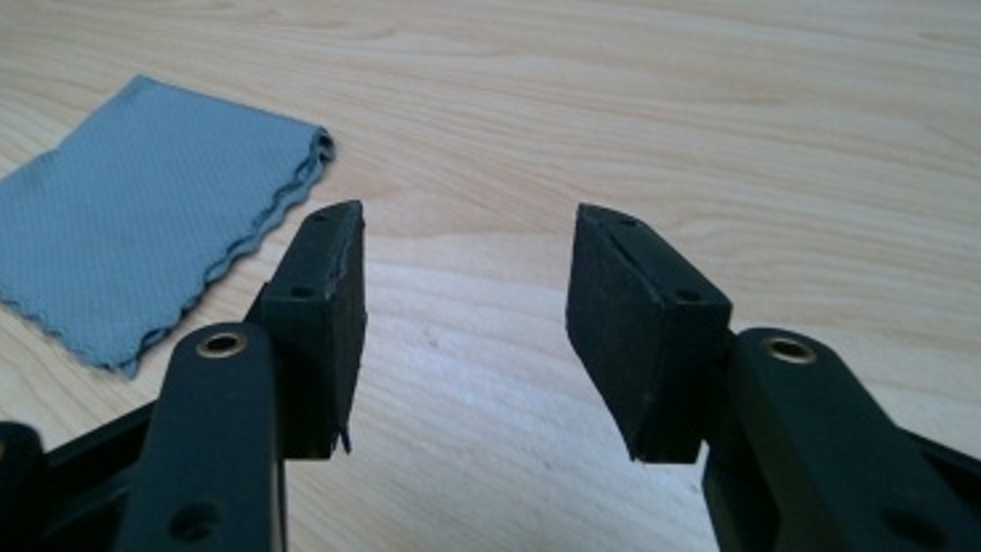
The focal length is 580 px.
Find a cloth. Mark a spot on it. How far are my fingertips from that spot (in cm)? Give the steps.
Where the fingertips would meet: at (466, 265), depth ≈ 11.2 cm
Cloth: at (97, 238), depth ≈ 22.1 cm
Forward = object depth - fingertip depth = 22.1 - 11.2 = 10.9 cm
Right of the fingertips ≈ -13.2 cm
Down from the fingertips ≈ -0.4 cm
Total distance = √(forward² + right² + down²) = √(10.9² + (-13.2)² + (-0.4)²) = 17.1 cm
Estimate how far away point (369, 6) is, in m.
0.322
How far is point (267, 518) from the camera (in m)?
0.048
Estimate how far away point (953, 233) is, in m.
0.169
